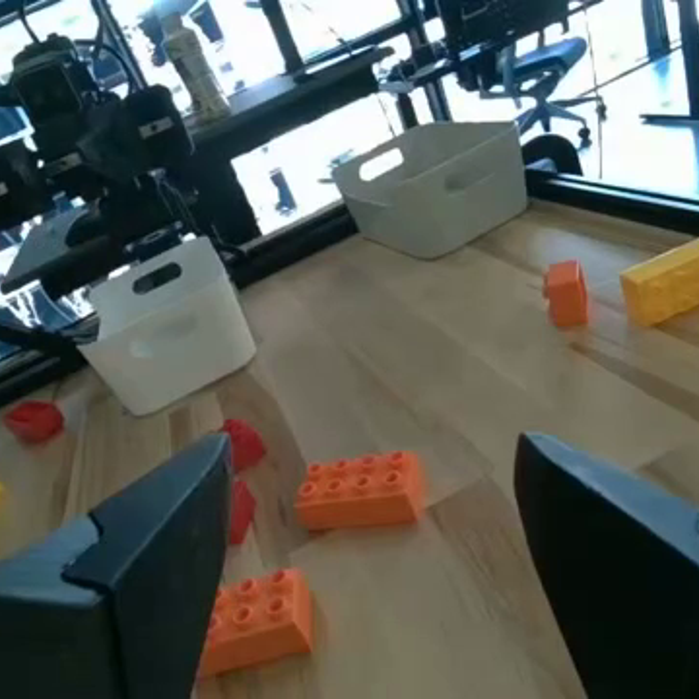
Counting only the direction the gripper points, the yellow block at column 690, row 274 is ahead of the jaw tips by 10.4 inches.
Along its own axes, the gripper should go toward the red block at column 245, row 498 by 2.2 inches left and 6.3 inches down.
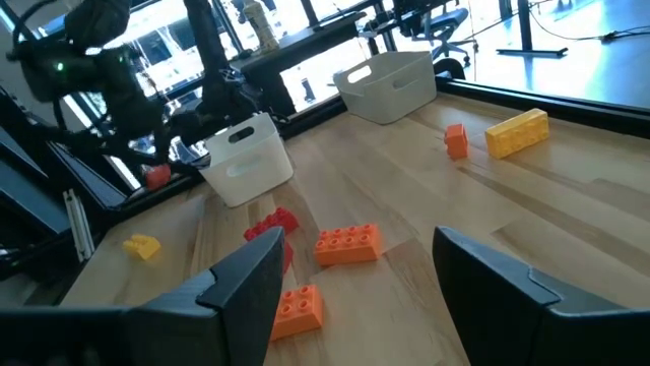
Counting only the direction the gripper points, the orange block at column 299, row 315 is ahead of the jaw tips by 4.7 inches.
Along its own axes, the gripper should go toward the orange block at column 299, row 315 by 1.4 inches left and 5.5 inches down.
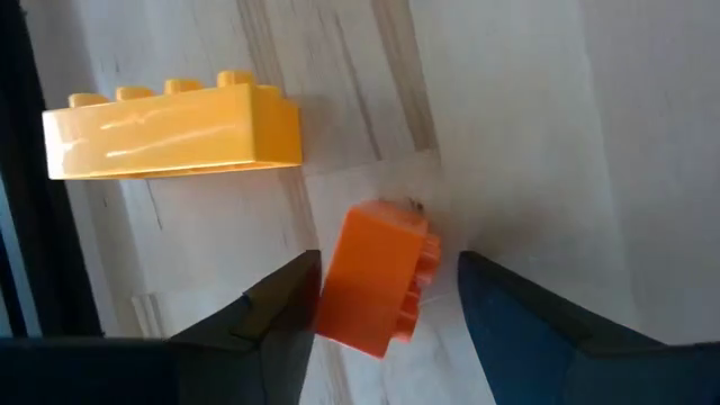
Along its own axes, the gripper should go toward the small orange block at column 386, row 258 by 0.2 inches left and 0.5 inches up.
